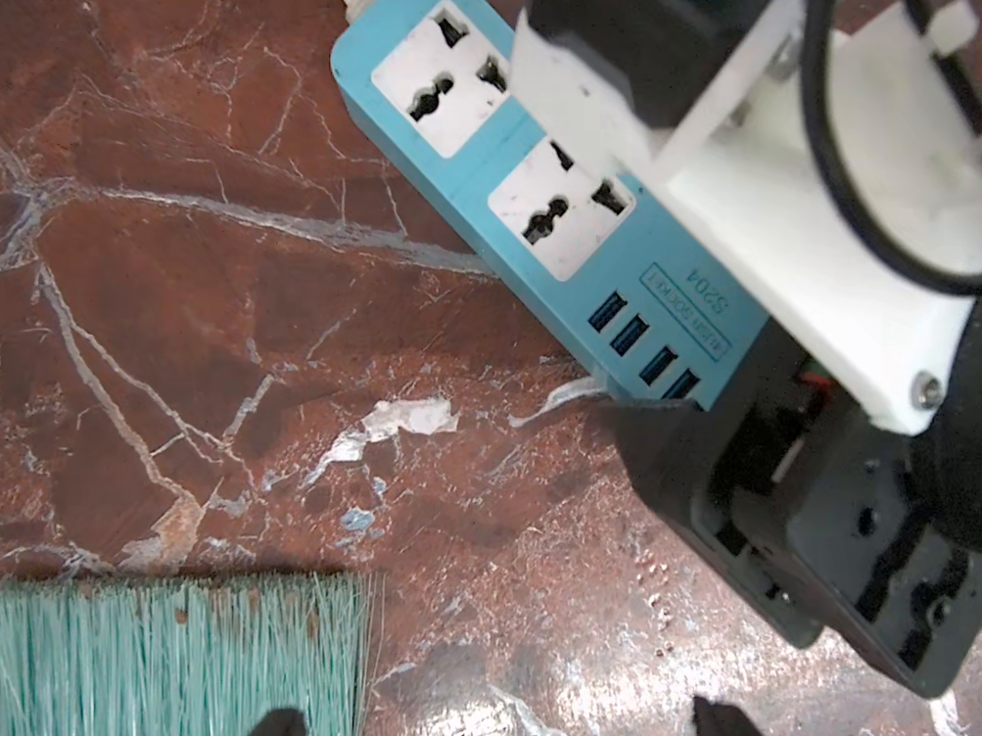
Prompt: What would you say the width of the white plug near column 438, row 75 is, in meters?
Response: approx. 0.034 metres

Prompt: From this vantage point, how far off is the blue power strip near column 653, row 316, in meters?
Response: approx. 0.199 metres

Prompt: how far away is the white plug near column 438, row 75 from the camera in this shot
Give it in meters.
Response: approx. 0.199 metres

